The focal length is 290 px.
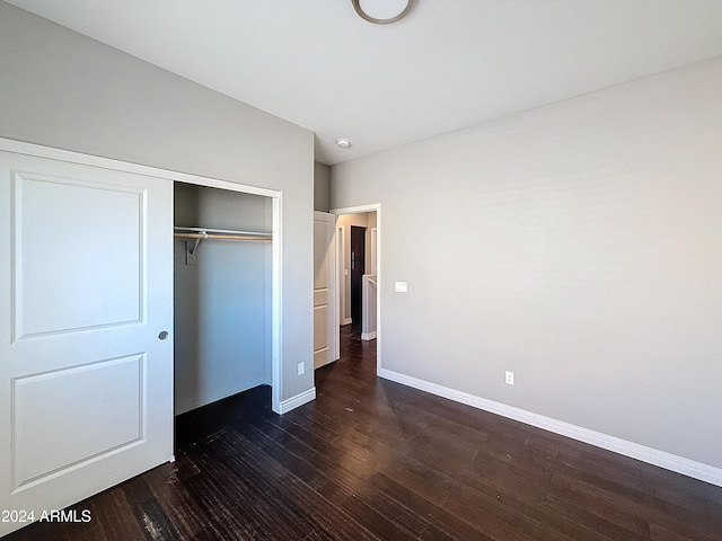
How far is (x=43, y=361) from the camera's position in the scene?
5.51 feet

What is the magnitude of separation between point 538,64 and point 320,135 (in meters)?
2.06

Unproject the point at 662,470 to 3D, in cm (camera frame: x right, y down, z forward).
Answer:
(217, 144, 211)

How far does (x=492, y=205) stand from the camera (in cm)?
288

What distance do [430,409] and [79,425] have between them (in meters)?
2.73

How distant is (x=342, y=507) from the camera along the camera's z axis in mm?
1767

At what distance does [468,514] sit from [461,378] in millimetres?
1490

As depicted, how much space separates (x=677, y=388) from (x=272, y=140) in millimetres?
3765

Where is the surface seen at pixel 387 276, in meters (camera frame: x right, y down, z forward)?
(0.33, 0.08, 3.71)

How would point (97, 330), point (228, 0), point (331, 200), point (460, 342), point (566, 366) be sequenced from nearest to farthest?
point (228, 0), point (97, 330), point (566, 366), point (460, 342), point (331, 200)

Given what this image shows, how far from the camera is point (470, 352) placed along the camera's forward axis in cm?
306

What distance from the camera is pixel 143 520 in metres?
1.68

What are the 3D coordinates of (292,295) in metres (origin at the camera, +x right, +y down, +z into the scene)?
(-0.69, 0.26, 2.96)

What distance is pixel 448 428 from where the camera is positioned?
2.63 meters

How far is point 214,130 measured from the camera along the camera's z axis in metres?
2.35

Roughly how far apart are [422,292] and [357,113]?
1989 mm

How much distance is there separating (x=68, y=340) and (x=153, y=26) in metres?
1.91

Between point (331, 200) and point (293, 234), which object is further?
point (331, 200)

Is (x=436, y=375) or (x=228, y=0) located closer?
(x=228, y=0)

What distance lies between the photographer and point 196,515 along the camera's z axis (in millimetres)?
1711

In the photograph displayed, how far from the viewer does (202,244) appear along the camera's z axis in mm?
2975

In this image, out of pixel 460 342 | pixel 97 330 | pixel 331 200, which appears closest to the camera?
pixel 97 330
